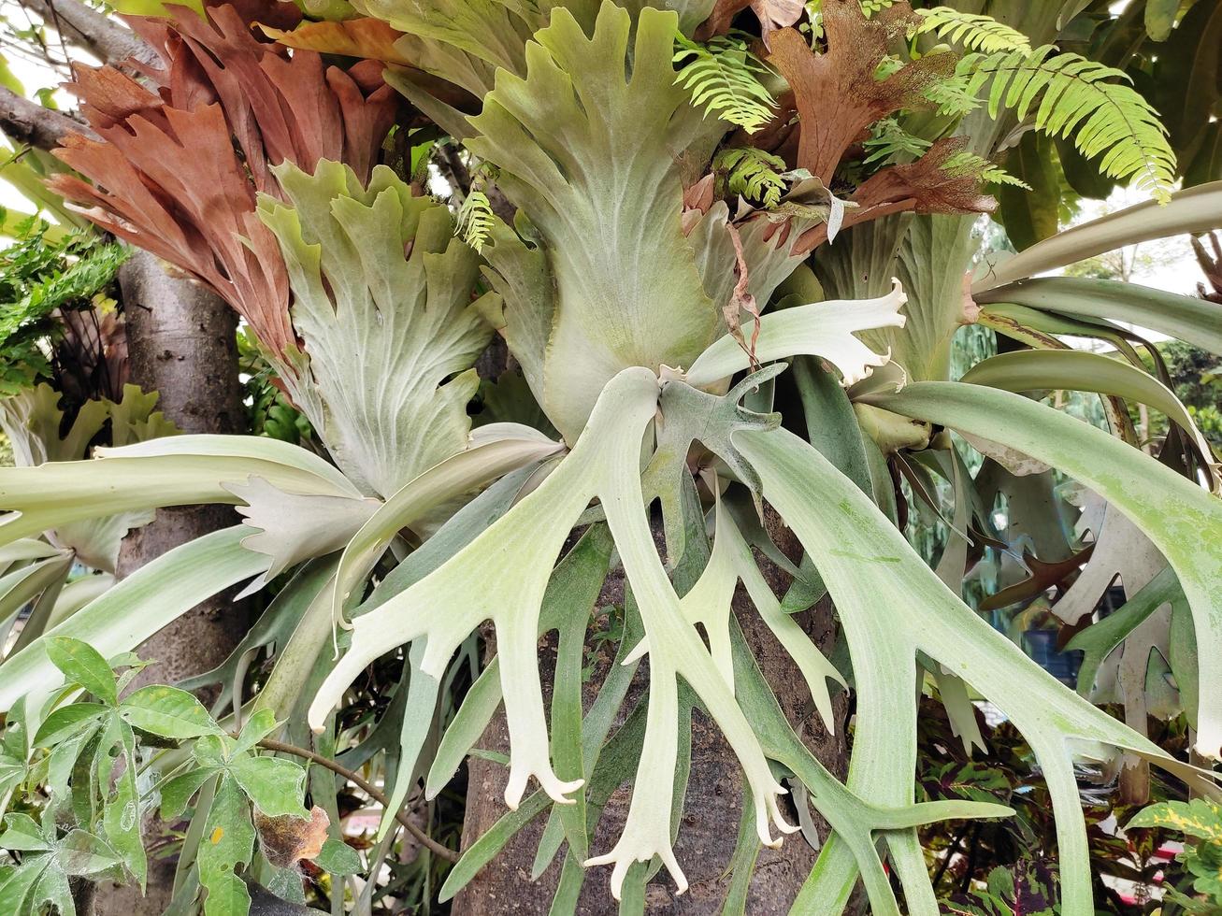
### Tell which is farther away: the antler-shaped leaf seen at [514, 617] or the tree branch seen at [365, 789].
The tree branch is more distant.

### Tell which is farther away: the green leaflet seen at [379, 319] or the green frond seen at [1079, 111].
The green leaflet is more distant.

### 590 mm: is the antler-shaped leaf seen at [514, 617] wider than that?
no

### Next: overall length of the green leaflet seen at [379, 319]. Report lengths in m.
I'd guess 0.324 m.

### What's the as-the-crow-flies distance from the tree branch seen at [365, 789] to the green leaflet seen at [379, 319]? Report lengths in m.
Around 0.470 m, point to point.

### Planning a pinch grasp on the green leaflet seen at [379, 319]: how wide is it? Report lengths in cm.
I'd estimate 18.2 cm.

